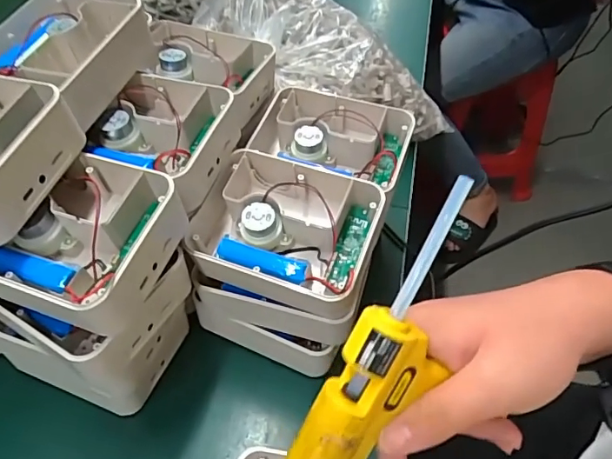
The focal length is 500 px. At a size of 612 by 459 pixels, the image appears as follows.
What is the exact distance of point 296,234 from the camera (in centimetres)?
37.7

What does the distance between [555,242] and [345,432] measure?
158.5 centimetres

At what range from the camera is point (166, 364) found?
0.404 meters

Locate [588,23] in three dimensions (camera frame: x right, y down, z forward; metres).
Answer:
(0.685, -0.498, 1.231)

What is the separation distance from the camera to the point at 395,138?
451 millimetres

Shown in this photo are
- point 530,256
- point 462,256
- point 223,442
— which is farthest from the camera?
point 530,256

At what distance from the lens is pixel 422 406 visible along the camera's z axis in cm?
26.4

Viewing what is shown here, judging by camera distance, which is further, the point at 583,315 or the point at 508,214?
the point at 508,214

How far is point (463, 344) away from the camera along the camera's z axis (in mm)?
268

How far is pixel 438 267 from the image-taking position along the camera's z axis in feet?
4.846

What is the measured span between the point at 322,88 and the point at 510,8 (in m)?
0.875

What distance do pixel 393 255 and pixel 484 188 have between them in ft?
3.558

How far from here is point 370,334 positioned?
24.7 cm

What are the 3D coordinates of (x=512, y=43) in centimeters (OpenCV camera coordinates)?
(48.7, -43.9, 119.4)

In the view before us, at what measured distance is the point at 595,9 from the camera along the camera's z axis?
1.214 metres

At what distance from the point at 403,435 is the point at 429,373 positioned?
35mm

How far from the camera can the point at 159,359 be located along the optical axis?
40.2 centimetres

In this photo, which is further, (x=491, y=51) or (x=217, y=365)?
(x=491, y=51)

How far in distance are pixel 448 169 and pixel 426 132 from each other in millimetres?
827

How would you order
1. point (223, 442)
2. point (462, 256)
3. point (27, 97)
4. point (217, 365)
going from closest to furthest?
point (27, 97), point (223, 442), point (217, 365), point (462, 256)

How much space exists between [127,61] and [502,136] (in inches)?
68.41

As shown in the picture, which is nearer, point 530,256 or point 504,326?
point 504,326

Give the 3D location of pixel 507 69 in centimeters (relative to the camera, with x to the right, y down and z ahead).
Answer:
(49.3, -39.3, 123.9)
